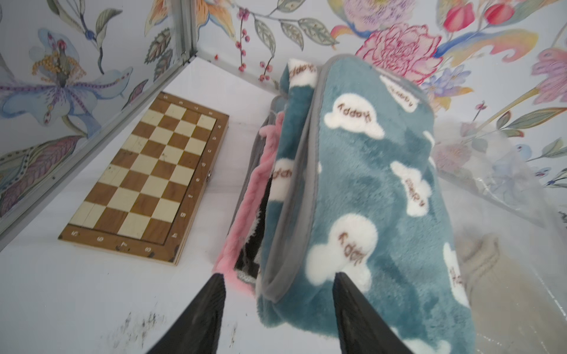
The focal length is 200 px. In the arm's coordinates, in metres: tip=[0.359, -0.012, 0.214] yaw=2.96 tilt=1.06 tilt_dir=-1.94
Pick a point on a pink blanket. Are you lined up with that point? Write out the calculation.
Pink blanket: at (270, 132)
Going straight down, the gripper lands at: (257, 292)
Error right in the image: about 0.028 m
Error up in the image: about 0.225 m
Image right, in the arm's axes = (cos(yaw), sin(yaw)) = (cos(2.96), sin(2.96)) = (-0.984, 0.181)
Image up, in the arm's axes = (-sin(yaw), cos(yaw)) = (-0.181, -0.984)
Move = error right * image right + error up * image up = 0.028 * (-0.984, 0.181) + 0.225 * (-0.181, -0.984) = (-0.068, -0.216) m
New position = tip + move = (0.359, -0.012) + (-0.068, -0.216) = (0.291, -0.228) m
Distance to move = sqrt((-0.068)^2 + (-0.216)^2) = 0.226 m
Lined up (within 0.02 m)? 0.226 >= 0.02, so no
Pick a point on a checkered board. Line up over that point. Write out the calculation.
Checkered board: at (134, 215)
Going straight down, the gripper lands at: (257, 292)
Error right in the image: about -0.132 m
Error up in the image: about 0.083 m
Image right, in the arm's axes = (cos(yaw), sin(yaw)) = (cos(2.96), sin(2.96)) = (-0.984, 0.181)
Image up, in the arm's axes = (-sin(yaw), cos(yaw)) = (-0.181, -0.984)
Move = error right * image right + error up * image up = -0.132 * (-0.984, 0.181) + 0.083 * (-0.181, -0.984) = (0.115, -0.106) m
New position = tip + move = (0.359, -0.012) + (0.115, -0.106) = (0.474, -0.118) m
Distance to move = sqrt(0.115^2 + (-0.106)^2) = 0.156 m
Lined up before the move (within 0.02 m)? 0.156 >= 0.02, so no
